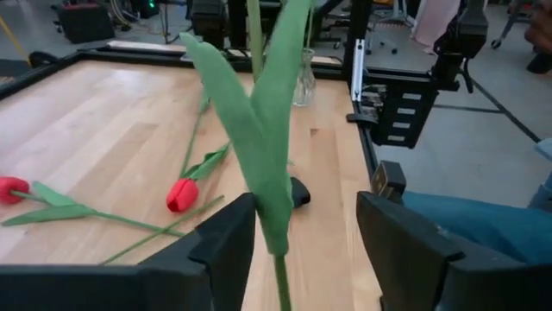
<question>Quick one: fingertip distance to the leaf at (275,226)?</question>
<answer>1.6 centimeters.</answer>
